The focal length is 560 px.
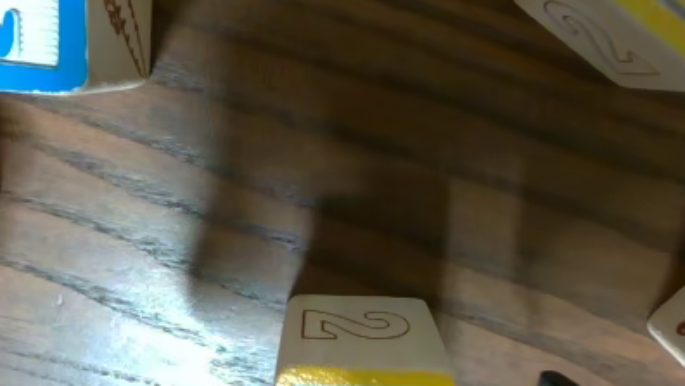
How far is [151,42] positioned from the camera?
10.7 centimetres

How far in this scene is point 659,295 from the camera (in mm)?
121

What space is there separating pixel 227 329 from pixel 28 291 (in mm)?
44

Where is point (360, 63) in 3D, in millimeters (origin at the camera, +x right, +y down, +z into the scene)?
(3, -25, 109)

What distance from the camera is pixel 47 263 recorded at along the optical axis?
115 millimetres

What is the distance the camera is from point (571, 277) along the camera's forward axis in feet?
0.392

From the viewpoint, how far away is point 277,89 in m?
0.110

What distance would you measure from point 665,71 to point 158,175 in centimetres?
9.0

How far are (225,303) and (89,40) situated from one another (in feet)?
0.201

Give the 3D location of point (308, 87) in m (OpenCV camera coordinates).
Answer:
(-0.007, -0.020, 0.110)

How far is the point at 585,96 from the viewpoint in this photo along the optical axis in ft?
0.367

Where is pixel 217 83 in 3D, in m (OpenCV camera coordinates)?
(-0.024, -0.021, 0.109)

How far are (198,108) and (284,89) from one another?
17mm

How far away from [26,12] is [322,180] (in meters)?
0.059

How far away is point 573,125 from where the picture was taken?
0.113 metres

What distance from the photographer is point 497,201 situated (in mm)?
116

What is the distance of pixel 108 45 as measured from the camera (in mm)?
86

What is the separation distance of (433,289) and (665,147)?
53 millimetres
